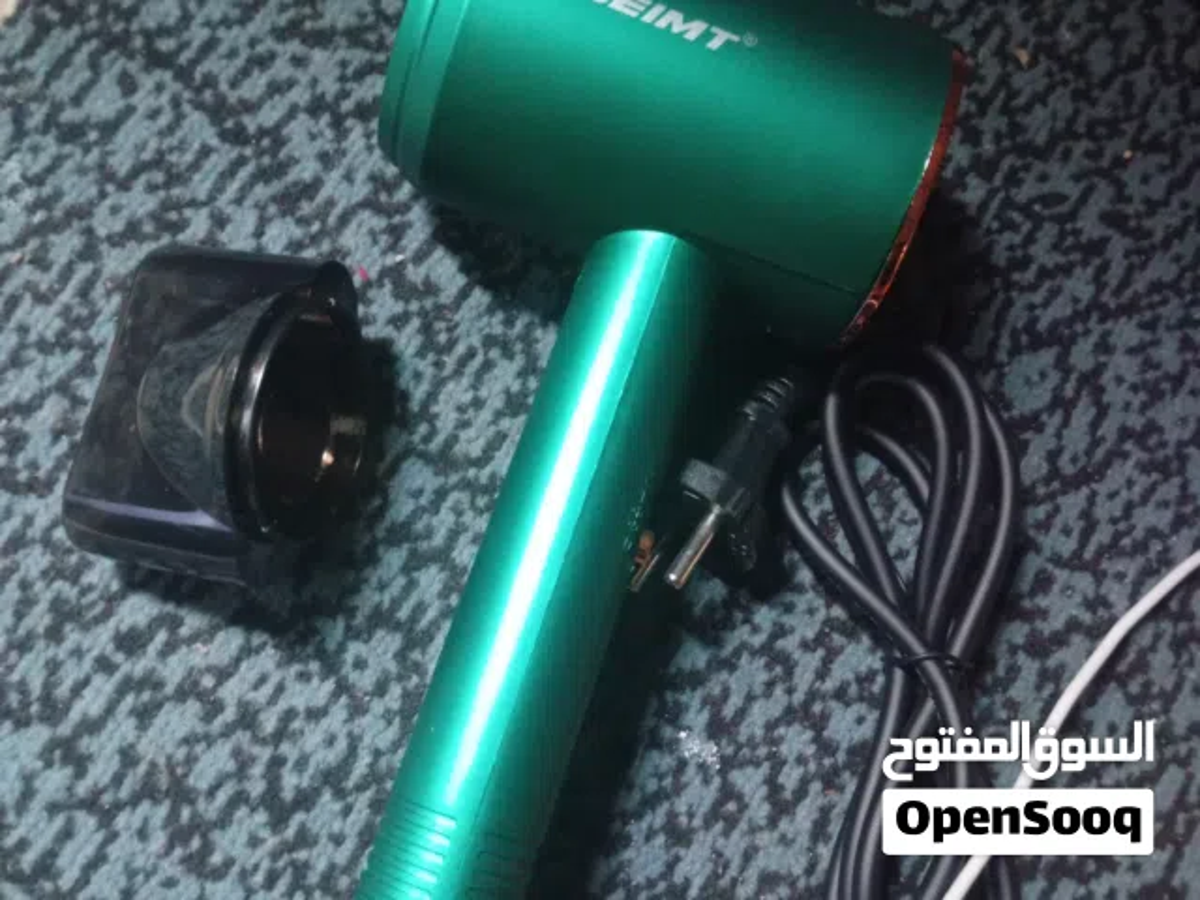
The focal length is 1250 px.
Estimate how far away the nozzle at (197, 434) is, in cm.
29.3
